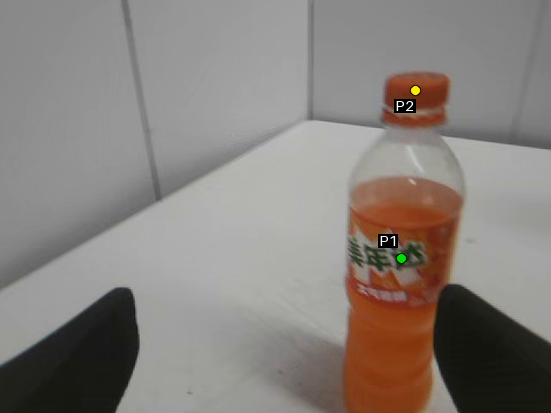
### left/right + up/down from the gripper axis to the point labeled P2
right 6.1 cm and up 4.9 cm

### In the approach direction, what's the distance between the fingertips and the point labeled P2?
about 10.1 cm

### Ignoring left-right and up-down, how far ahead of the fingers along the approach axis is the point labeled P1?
about 9.0 cm

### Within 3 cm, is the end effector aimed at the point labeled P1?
no

